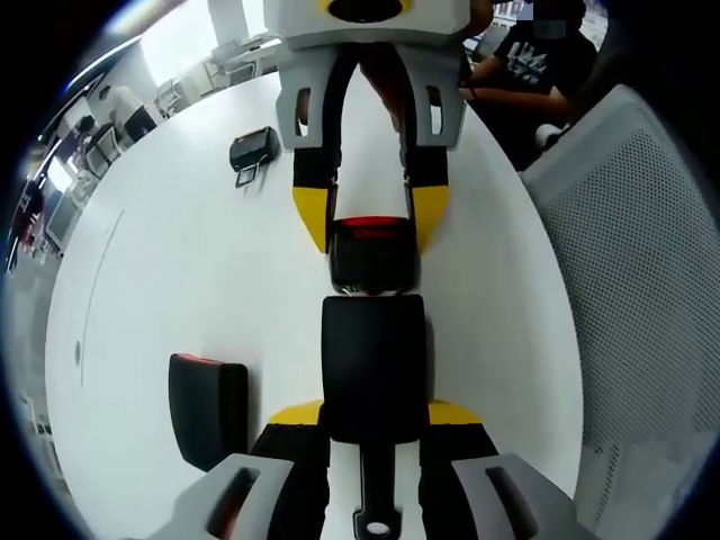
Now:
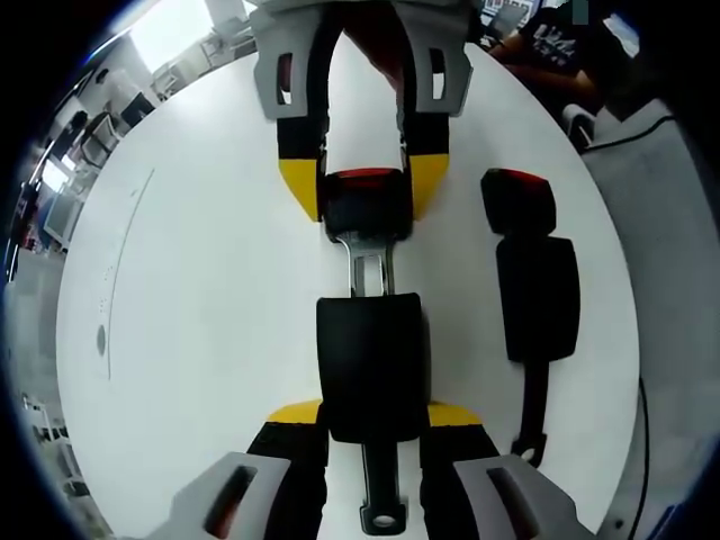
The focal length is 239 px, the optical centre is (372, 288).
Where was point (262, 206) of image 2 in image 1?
[172, 256]
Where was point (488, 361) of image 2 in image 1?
hidden
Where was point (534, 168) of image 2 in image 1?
hidden
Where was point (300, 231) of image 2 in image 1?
[188, 281]
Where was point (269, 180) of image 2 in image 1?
[181, 231]
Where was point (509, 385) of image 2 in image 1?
[345, 455]
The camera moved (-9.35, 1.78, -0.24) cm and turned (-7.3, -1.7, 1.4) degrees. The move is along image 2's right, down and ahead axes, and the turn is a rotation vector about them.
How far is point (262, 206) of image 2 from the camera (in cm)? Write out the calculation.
Same point in image 1: (172, 256)
Lens distortion: too large to triangulate
Depth ≈ 16.3 cm
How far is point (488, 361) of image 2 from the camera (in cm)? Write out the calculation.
Same point in image 1: hidden, so can't triangulate
Depth ≈ 12.6 cm
